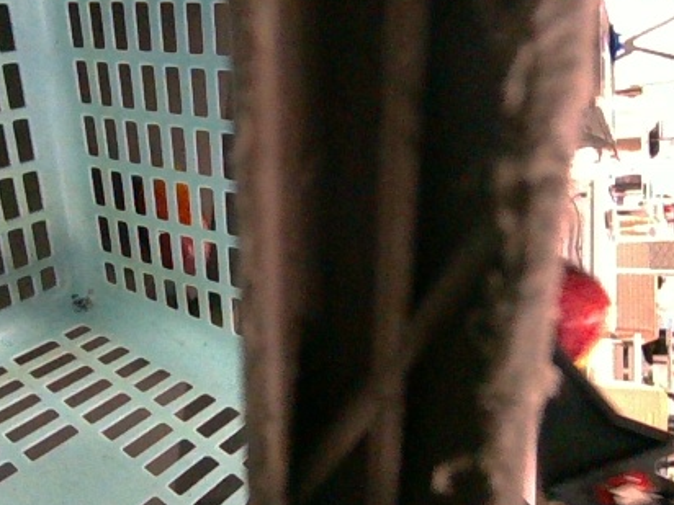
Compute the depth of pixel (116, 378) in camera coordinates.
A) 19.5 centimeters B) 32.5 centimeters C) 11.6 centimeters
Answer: B) 32.5 centimeters
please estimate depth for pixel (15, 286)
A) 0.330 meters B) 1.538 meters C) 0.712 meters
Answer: A) 0.330 meters
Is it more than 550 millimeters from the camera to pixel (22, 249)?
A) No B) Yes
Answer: A) No
